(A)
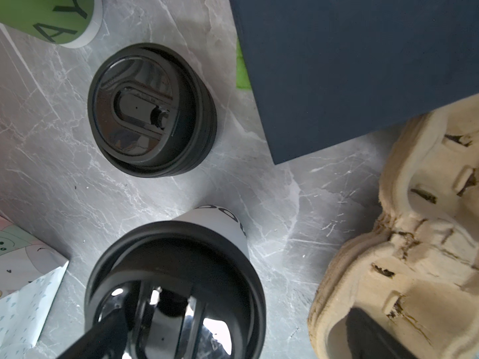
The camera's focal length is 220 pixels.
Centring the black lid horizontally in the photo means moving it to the right.
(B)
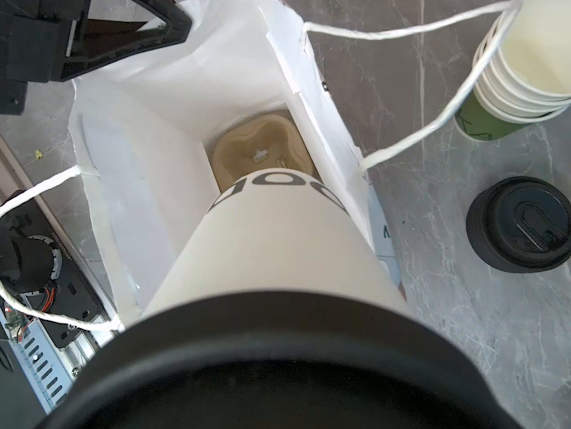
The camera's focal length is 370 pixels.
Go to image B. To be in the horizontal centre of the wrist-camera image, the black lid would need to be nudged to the left.
